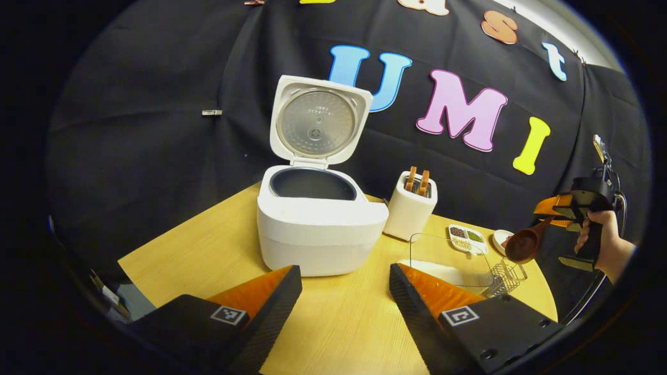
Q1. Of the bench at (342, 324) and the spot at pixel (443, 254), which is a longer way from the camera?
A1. The spot at pixel (443, 254).

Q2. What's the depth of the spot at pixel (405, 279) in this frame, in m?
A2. 0.120 m.

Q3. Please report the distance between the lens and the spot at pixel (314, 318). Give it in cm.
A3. 29.5 cm.

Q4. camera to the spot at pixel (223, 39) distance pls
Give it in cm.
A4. 56.5 cm.

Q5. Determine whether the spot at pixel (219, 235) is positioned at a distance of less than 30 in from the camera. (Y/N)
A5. Y.

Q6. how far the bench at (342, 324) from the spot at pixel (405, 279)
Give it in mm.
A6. 271 mm.

